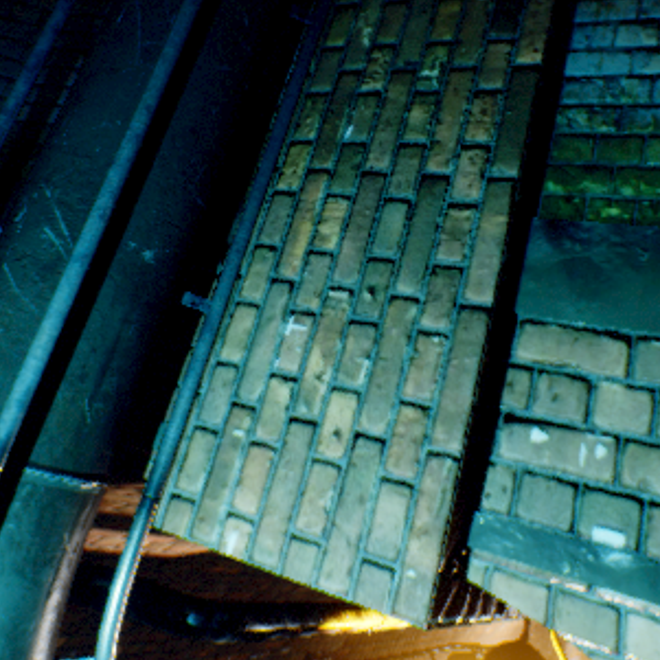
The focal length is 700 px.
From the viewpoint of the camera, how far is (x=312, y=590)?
5485 millimetres

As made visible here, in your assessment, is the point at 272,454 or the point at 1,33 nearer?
the point at 272,454

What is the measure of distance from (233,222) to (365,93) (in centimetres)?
59

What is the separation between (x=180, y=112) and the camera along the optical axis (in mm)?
1774

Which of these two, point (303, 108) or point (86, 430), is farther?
point (303, 108)

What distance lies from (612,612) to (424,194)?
1028 mm

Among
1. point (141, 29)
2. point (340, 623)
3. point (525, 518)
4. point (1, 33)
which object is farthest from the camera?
point (340, 623)

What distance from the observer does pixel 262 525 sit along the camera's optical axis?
176 centimetres

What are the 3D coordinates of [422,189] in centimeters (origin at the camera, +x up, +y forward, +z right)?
(38, 184, 25)

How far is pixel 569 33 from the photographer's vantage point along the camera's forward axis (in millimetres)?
1916

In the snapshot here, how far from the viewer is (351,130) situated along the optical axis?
2000 mm

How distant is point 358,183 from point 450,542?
0.94 m

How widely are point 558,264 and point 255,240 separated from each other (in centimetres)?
85

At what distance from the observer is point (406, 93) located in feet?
6.41

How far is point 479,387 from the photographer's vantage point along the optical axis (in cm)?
165

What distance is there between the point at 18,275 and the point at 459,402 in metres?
1.06

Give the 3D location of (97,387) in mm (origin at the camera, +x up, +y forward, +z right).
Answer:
(-119, 1683, -536)

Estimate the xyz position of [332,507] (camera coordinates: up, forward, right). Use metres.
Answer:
(-0.39, 1.69, 0.01)

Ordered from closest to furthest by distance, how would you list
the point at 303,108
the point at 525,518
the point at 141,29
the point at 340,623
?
the point at 525,518
the point at 141,29
the point at 303,108
the point at 340,623

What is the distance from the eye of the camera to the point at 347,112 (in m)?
2.03

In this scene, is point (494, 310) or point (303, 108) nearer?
point (494, 310)

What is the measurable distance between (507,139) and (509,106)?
103 mm

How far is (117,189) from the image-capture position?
1.57 meters
